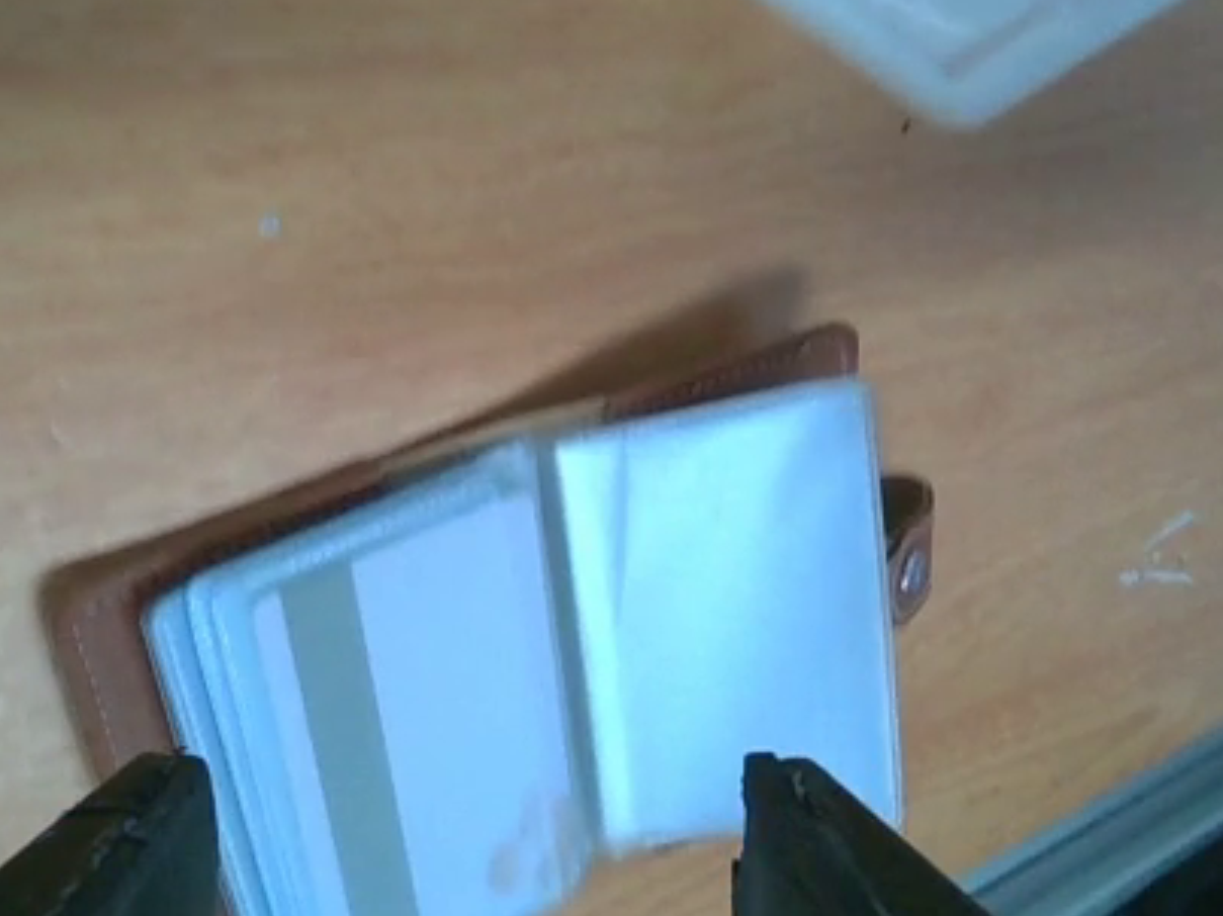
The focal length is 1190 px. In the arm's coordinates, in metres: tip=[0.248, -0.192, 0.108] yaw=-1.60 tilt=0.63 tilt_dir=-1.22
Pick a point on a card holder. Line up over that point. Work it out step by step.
Card holder: at (95, 602)
Where the gripper would land: (100, 494)
Error right in the image ≈ -0.002 m
Error up in the image ≈ -0.016 m
Image right, in the arm's axes = (cos(yaw), sin(yaw)) = (cos(-1.60), sin(-1.60)) = (-0.029, -1.000)
Image up, in the arm's axes = (-sin(yaw), cos(yaw)) = (1.000, -0.029)
Move = error right × image right + error up × image up = -0.002 × (-0.029, -1.000) + (-0.016) × (1.000, -0.029) = (-0.016, 0.002) m
New position = tip + move = (0.248, -0.192) + (-0.016, 0.002) = (0.232, -0.190) m
Length of the move = √((-0.016)² + 0.002²) = 0.016 m
Lined up before moving (within 0.02 m)? 0.016 < 0.02, so yes
